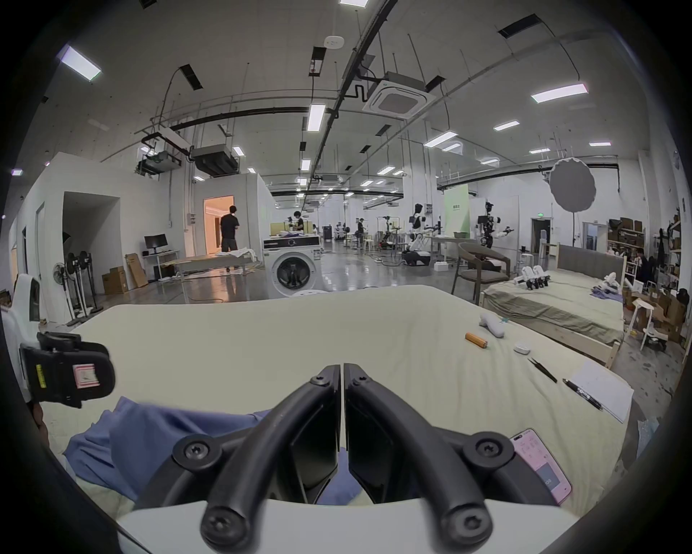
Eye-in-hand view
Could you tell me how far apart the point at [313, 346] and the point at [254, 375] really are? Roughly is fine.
0.2 meters
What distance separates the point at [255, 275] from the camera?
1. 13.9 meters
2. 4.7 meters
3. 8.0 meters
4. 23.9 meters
2
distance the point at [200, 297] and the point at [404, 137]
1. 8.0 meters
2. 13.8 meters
1
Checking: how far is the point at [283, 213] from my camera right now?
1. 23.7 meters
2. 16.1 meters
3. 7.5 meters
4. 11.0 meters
3
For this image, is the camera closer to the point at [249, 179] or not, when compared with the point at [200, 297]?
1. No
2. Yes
1
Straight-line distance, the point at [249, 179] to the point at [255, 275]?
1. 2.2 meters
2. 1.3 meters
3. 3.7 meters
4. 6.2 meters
3
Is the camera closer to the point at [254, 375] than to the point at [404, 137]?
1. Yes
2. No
1
